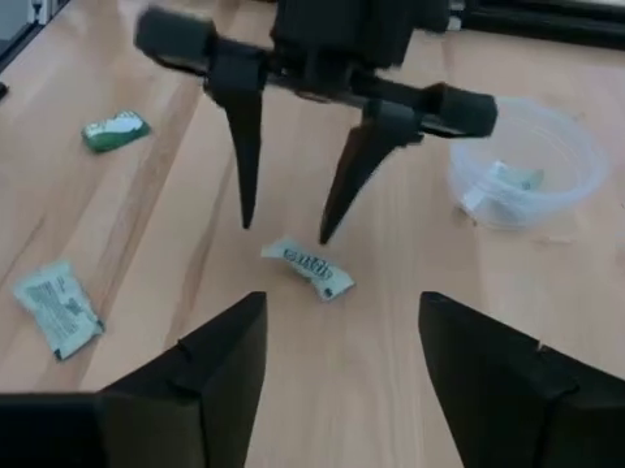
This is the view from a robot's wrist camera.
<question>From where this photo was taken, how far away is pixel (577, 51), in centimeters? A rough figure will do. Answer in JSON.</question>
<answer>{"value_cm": 49}</answer>
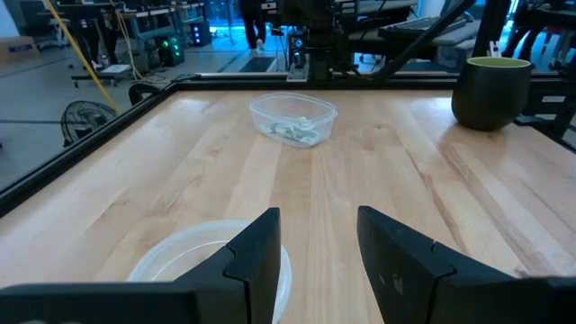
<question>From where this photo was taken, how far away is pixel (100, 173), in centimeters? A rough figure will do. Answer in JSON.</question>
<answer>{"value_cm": 40}</answer>
